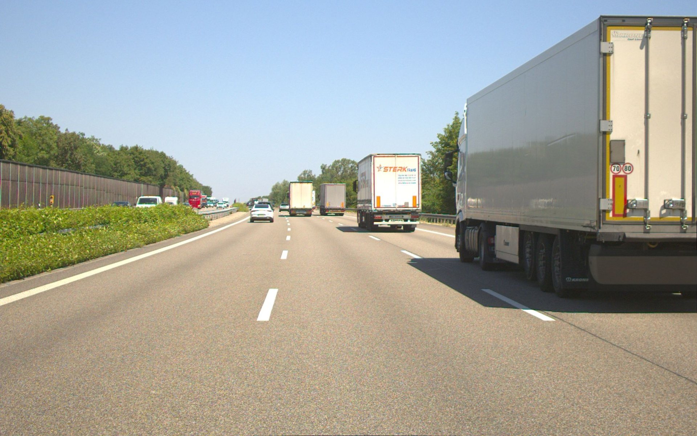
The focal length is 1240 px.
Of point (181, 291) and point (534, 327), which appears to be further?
point (181, 291)

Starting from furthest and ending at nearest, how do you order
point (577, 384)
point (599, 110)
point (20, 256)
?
point (20, 256) > point (599, 110) > point (577, 384)

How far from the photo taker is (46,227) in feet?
102

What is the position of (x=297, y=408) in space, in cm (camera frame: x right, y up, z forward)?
(-37, -144, 926)

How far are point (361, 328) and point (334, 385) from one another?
4737 millimetres

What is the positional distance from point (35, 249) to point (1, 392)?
17306 mm

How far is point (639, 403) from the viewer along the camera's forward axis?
378 inches

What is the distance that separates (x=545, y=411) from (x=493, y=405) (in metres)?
0.44

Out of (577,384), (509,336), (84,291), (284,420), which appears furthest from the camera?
(84,291)

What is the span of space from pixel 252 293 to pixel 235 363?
883 centimetres

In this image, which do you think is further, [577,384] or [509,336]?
[509,336]

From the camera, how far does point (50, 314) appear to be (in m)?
17.0

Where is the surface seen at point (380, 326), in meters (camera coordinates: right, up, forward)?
(0.43, -1.40, 15.47)

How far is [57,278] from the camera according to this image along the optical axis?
25.1 meters

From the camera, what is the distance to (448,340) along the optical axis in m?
14.1

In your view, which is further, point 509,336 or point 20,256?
point 20,256

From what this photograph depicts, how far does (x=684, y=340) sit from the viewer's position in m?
14.1

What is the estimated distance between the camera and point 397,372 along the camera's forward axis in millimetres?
11270

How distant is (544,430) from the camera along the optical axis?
842 centimetres

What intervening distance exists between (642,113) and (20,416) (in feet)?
31.0

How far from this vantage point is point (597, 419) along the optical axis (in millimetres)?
8836

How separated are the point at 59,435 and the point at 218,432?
1.04 metres

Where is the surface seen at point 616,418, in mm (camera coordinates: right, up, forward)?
(1940, -1459, 8919)
